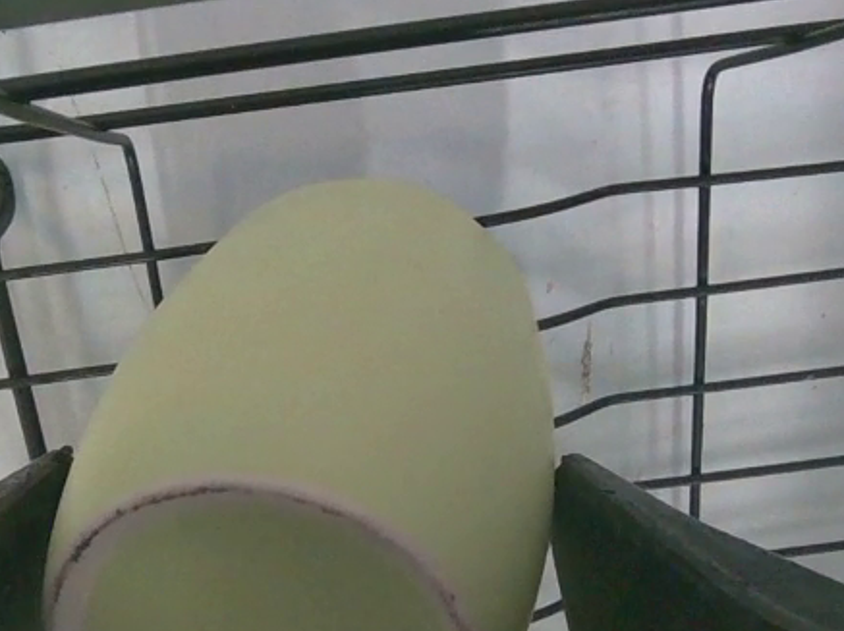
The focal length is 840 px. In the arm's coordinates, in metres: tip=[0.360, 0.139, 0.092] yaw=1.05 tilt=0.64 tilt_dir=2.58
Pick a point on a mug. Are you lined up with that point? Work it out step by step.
Mug: at (300, 527)
Where the gripper would land if lowered vertically: (312, 472)
Gap right in the picture ≈ -0.002 m
Gap up in the picture ≈ 0.010 m (measured parallel to the ground, though from here the point appears below the landing spot)
Picture right, in the arm's axes = (cos(yaw), sin(yaw)) = (cos(1.05), sin(1.05)) = (0.498, 0.867)
Picture up, in the arm's axes = (-sin(yaw), cos(yaw)) = (-0.867, 0.498)
Move = gap right * picture right + gap up * picture up = -0.002 * (0.498, 0.867) + 0.010 * (-0.867, 0.498) = (-0.010, 0.003) m
New position = tip + move = (0.360, 0.139) + (-0.010, 0.003) = (0.350, 0.142) m
Length of the move = sqrt((-0.010)^2 + 0.003^2) = 0.010 m
Lined up (within 0.02 m)? 0.010 < 0.02, so yes
